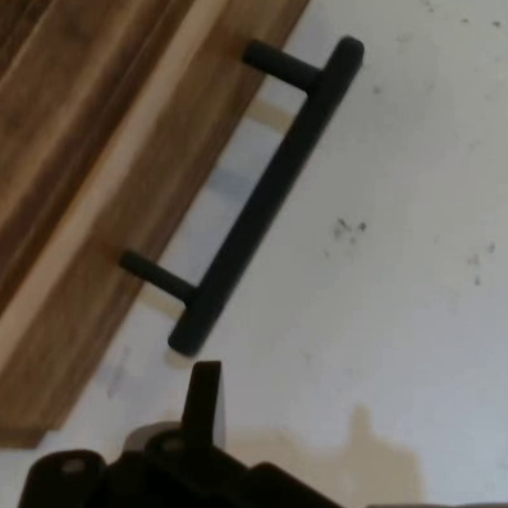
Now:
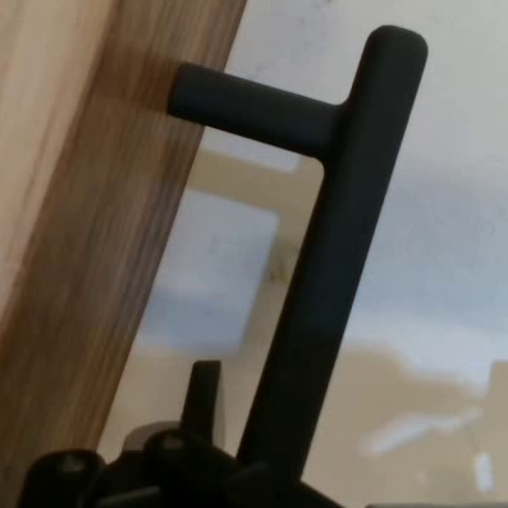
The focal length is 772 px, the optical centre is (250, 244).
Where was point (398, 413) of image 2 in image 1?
out of view
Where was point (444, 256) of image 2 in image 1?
out of view
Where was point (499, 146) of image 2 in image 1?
out of view
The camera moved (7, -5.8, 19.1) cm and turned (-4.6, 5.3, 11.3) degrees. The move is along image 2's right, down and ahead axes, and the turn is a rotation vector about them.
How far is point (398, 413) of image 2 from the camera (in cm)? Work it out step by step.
Same point in image 1: out of view, so can't triangulate
Estimated depth ≈ 23.4 cm
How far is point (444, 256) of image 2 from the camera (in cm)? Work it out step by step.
Same point in image 1: out of view, so can't triangulate
Estimated depth ≈ 24.1 cm
